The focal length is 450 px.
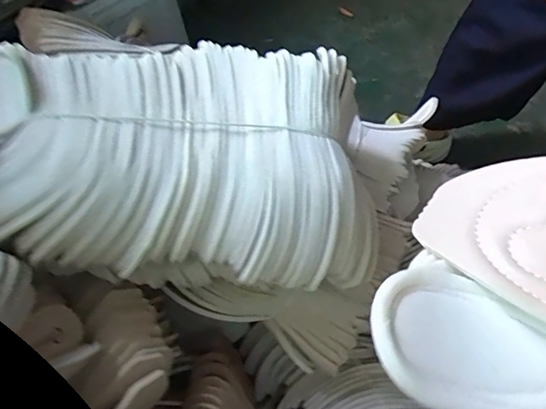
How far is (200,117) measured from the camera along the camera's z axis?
0.443 m

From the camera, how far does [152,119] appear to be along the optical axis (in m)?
0.445

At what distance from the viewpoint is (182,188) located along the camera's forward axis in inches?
16.52

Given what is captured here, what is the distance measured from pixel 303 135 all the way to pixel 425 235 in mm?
242

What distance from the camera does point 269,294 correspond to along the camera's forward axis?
509mm

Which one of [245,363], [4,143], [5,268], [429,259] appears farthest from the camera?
[245,363]

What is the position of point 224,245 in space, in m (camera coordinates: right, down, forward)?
(-0.045, 0.038, 0.423)

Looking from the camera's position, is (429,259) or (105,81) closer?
(429,259)

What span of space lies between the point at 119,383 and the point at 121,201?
16.8cm

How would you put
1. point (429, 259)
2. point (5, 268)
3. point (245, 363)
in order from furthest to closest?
point (245, 363)
point (5, 268)
point (429, 259)

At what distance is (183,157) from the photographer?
42.9 centimetres

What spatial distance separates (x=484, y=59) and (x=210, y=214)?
554mm

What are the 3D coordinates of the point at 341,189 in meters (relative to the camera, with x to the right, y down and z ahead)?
(0.066, -0.014, 0.427)

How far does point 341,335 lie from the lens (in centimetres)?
51.6

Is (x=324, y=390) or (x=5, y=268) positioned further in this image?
(x=324, y=390)

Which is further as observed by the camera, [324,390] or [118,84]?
[324,390]

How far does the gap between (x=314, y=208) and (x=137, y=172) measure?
166 mm

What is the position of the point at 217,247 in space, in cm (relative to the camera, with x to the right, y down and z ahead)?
(-5.1, 3.9, 42.4)

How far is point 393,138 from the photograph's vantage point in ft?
2.127

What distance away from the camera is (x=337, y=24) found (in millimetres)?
1256

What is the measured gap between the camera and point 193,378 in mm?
524

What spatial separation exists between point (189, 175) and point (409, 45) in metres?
0.915

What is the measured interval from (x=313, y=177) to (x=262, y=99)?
0.094 m
